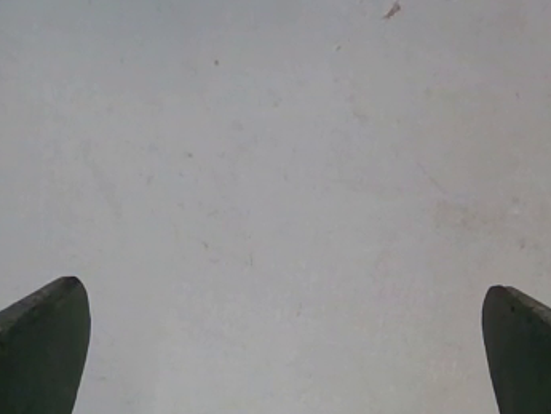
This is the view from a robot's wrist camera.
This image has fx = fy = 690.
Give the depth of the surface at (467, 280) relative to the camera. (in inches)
12.0 inches
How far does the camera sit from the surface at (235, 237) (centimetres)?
28.1 centimetres
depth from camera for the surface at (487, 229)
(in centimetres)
30.3 centimetres
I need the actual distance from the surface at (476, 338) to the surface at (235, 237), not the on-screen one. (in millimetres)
121 millimetres
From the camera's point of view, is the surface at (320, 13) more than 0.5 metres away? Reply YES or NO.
NO
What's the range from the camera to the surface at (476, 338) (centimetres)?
31.0 centimetres
